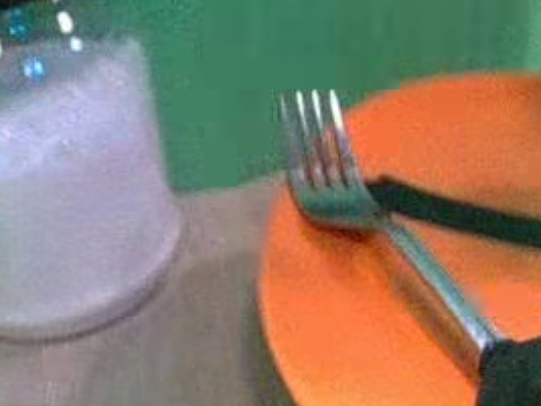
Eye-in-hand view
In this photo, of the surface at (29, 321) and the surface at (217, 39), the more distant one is the surface at (217, 39).
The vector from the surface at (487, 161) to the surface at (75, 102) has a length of 144 millimetres.
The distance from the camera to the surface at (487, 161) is 296 millimetres.
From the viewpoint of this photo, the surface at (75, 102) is 293 millimetres away.
